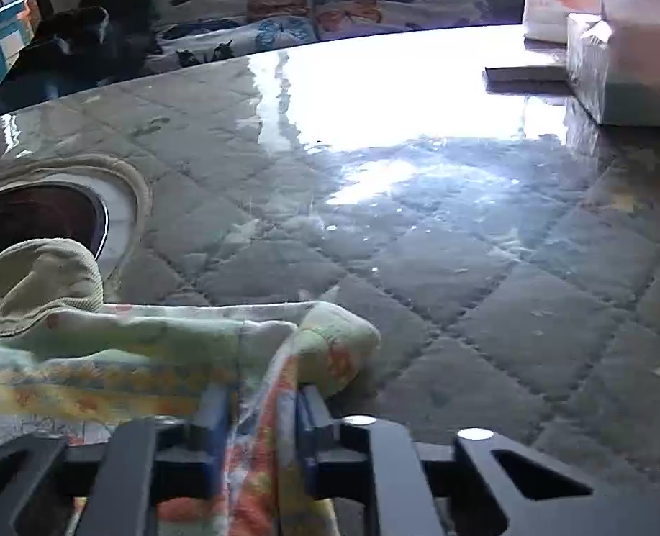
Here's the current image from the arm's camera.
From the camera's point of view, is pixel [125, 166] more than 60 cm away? No.
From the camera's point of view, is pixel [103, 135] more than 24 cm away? Yes.
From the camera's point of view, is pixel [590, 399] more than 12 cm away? Yes.
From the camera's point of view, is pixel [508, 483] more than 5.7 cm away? Yes.
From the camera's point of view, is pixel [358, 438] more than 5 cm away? Yes.
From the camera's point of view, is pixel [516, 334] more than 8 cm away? Yes.
